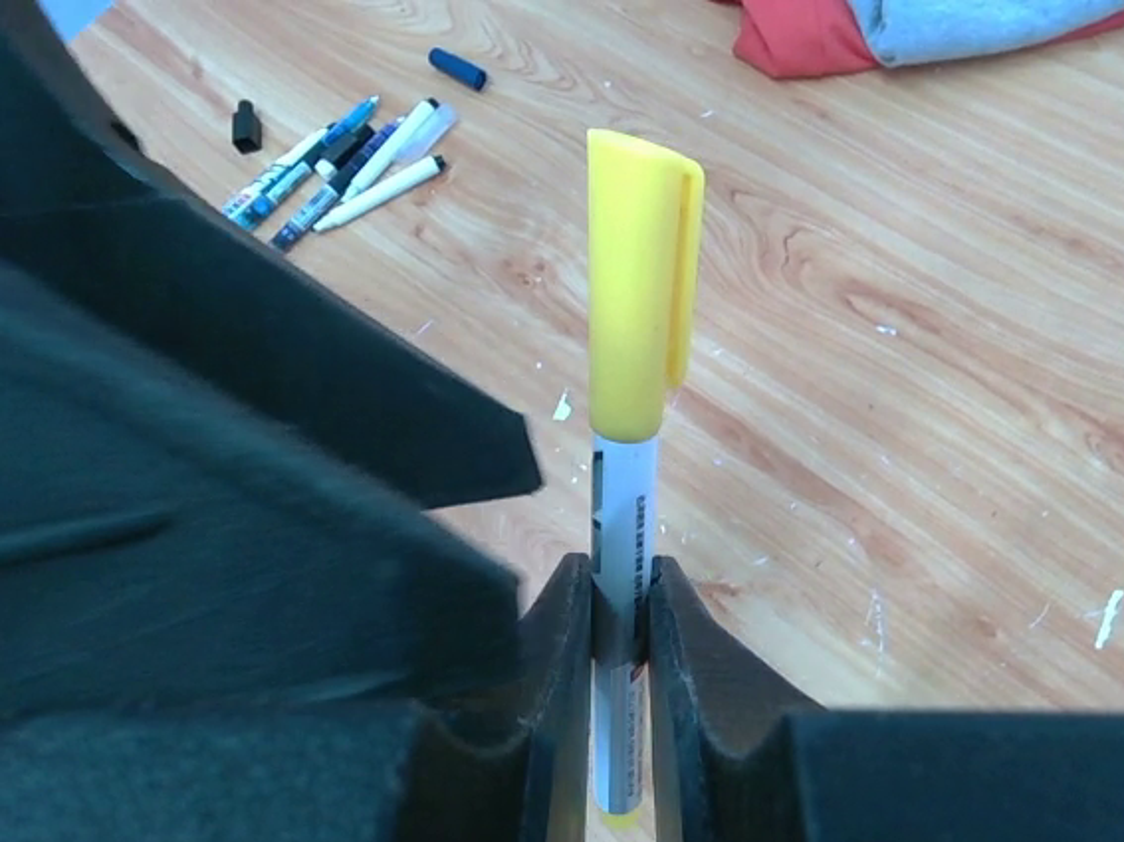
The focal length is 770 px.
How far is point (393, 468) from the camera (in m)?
0.123
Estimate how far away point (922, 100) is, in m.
0.408
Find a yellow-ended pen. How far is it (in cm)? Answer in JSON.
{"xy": [645, 189], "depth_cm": 9.3}
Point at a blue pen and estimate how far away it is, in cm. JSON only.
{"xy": [363, 109], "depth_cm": 46.1}
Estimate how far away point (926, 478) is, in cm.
33.9
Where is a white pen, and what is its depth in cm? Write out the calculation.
Pixel: (411, 123)
Opposite edges: (347, 201), (433, 100)
Apparent size = √((433 − 347)² + (201 − 100)²) = 133 px
Real size ≈ 7.9 cm
Depth = focal length × real size ÷ apparent size = 770 × 7.9 ÷ 133 = 45.7 cm
